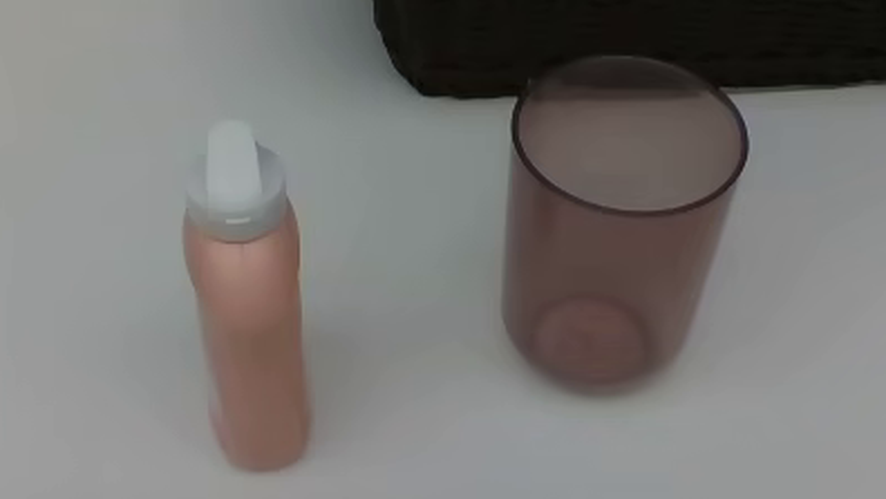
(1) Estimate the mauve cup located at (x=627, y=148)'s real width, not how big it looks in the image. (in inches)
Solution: about 2.4 inches
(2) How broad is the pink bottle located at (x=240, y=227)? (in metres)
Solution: about 0.029 metres
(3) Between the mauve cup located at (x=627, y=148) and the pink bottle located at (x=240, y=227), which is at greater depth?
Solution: the mauve cup
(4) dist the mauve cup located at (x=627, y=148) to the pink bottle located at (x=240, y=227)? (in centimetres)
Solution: about 13.9 centimetres
